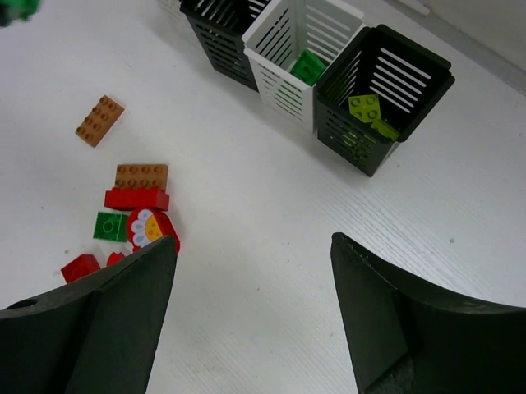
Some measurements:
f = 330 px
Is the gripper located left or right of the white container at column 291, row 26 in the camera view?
left
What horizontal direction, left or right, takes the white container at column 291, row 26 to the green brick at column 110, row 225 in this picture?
left
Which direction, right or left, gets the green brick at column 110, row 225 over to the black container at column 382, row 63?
right
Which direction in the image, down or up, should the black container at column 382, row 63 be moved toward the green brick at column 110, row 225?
down
